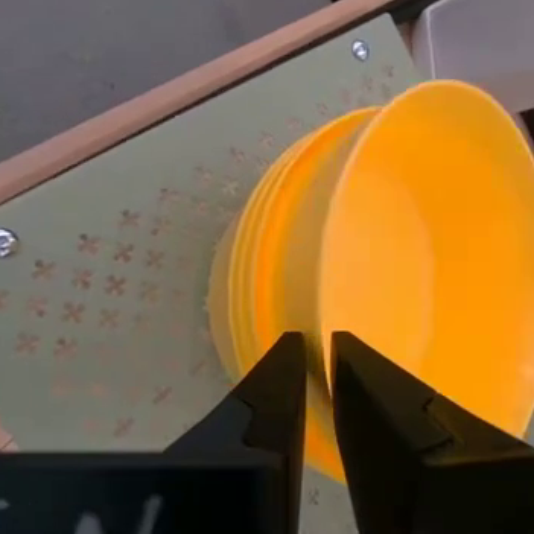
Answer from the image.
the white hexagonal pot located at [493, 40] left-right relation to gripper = right
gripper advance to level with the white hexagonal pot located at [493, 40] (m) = 0.327
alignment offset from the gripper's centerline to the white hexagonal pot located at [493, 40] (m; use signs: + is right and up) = 0.159, 0.096
